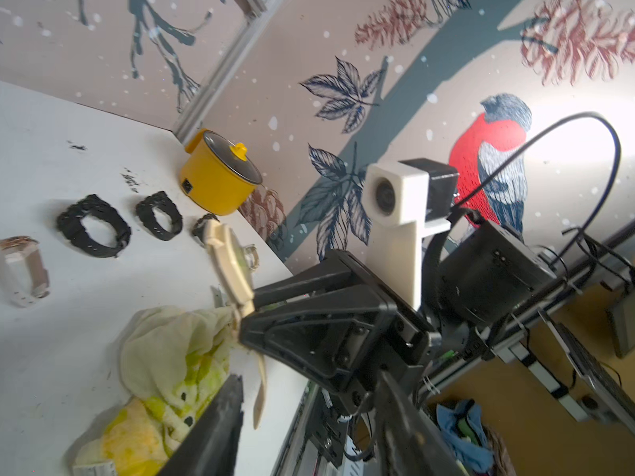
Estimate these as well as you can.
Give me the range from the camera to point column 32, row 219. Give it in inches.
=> 12.4
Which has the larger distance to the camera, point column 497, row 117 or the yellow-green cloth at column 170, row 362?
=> point column 497, row 117
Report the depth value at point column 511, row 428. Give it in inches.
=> 30.2
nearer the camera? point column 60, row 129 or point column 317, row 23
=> point column 60, row 129
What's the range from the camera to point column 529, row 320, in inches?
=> 26.7
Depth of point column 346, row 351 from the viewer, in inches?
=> 6.7
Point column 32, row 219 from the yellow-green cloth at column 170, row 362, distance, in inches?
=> 9.7
